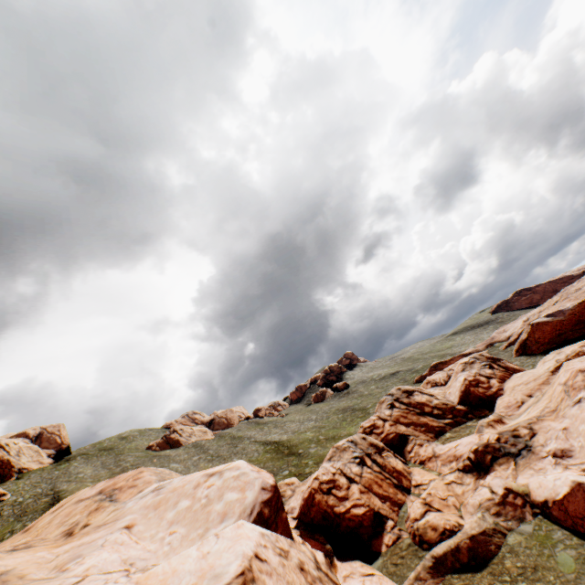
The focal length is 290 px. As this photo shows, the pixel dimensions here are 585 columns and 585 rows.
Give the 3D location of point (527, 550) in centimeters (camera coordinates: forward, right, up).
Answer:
(2034, 1637, -1796)

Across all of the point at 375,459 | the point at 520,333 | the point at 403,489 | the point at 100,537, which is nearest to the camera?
the point at 100,537

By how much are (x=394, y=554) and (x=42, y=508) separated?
210ft

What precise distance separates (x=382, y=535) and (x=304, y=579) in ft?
80.1

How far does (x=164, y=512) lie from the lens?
14398 mm

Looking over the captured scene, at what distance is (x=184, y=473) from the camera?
2384 inches

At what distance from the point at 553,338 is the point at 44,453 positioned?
121 m

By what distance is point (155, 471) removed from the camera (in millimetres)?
20484

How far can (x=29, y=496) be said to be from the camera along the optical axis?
6075 cm

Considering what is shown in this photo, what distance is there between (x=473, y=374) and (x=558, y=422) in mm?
22085

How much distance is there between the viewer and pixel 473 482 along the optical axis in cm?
2884

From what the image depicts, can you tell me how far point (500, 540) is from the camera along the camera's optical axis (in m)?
21.9

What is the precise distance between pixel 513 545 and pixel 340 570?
13.4m

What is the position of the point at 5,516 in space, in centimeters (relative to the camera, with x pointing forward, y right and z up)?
(5581, -5485, -4282)

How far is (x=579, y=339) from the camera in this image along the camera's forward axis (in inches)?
2055

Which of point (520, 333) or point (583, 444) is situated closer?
point (583, 444)

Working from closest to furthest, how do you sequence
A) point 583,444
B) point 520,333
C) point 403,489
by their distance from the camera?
point 583,444
point 403,489
point 520,333

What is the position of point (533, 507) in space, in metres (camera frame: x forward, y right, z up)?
(23.09, 19.02, -17.00)

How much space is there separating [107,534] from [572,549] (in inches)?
1097

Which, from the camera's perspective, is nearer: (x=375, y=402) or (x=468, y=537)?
(x=468, y=537)

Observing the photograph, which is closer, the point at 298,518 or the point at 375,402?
the point at 298,518

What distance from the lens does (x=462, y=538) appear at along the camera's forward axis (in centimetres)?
2244

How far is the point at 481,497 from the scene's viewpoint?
84.5ft
